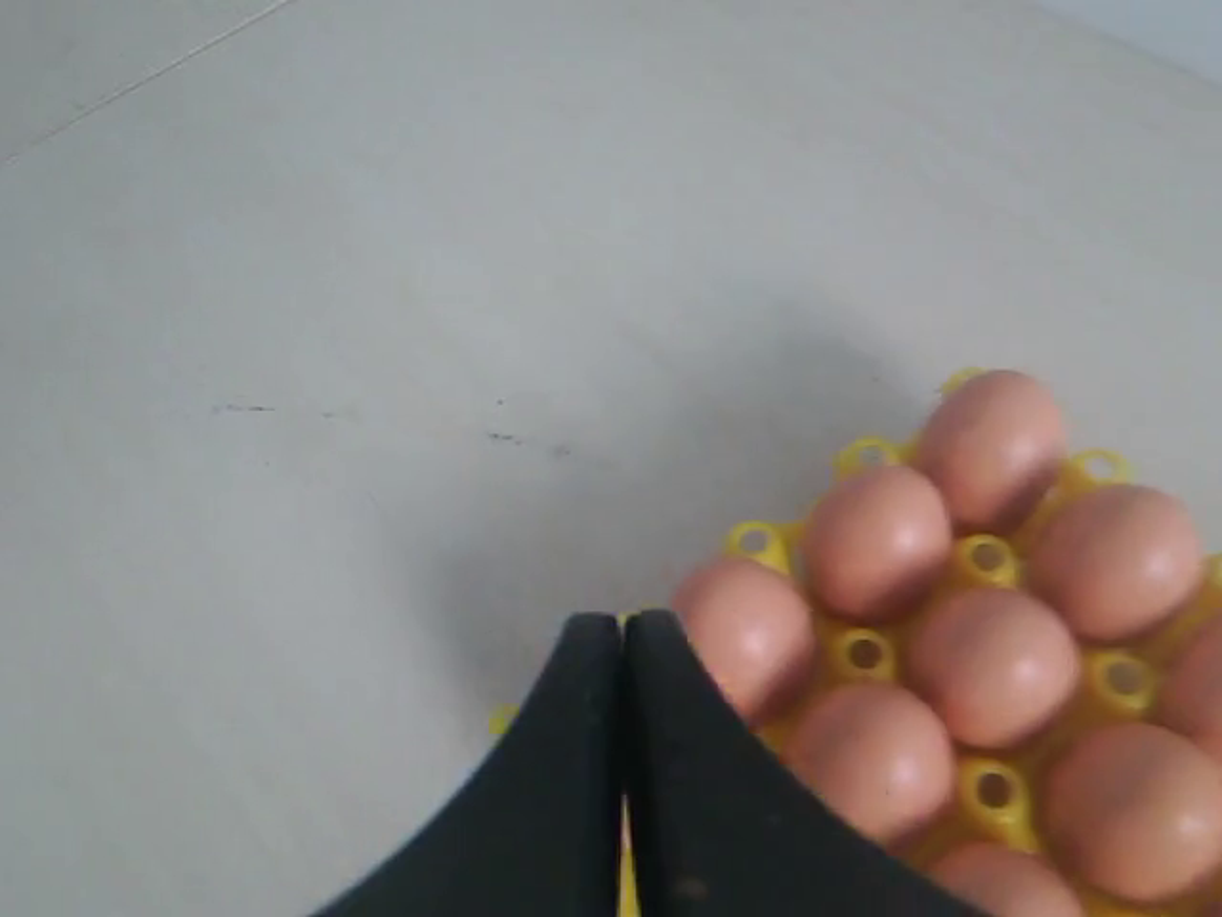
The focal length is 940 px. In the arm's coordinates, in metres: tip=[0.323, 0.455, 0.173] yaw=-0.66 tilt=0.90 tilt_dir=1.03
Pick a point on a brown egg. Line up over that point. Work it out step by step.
Brown egg: at (1117, 562)
Going straight down, the gripper lands at: (697, 859)
Error right in the picture: about 0.120 m
Error up in the picture: about 0.066 m
Picture right, in the arm's axes = (cos(yaw), sin(yaw)) = (cos(-0.66), sin(-0.66)) = (0.790, -0.613)
Picture up, in the arm's axes = (-sin(yaw), cos(yaw)) = (0.613, 0.790)
Move = error right * picture right + error up * picture up = 0.120 * (0.790, -0.613) + 0.066 * (0.613, 0.790) = (0.135, -0.021) m
Goal = tip + move = (0.323, 0.455) + (0.135, -0.021) = (0.458, 0.434) m
Length of the move = sqrt(0.135^2 + (-0.021)^2) = 0.137 m
Already lined up (within 0.02 m)? 0.137 >= 0.02, so no
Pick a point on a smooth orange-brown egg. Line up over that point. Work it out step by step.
Smooth orange-brown egg: at (995, 663)
Going straight down, the gripper lands at: (697, 859)
Error right in the picture: about 0.082 m
Error up in the picture: about 0.038 m
Picture right, in the arm's axes = (cos(yaw), sin(yaw)) = (cos(-0.66), sin(-0.66)) = (0.790, -0.613)
Picture up, in the arm's axes = (-sin(yaw), cos(yaw)) = (0.613, 0.790)
Move = error right * picture right + error up * picture up = 0.082 * (0.790, -0.613) + 0.038 * (0.613, 0.790) = (0.088, -0.020) m
Goal = tip + move = (0.323, 0.455) + (0.088, -0.020) = (0.411, 0.435) m
Length of the move = sqrt(0.088^2 + (-0.020)^2) = 0.090 m
Already lined up (within 0.02 m)? 0.090 >= 0.02, so no
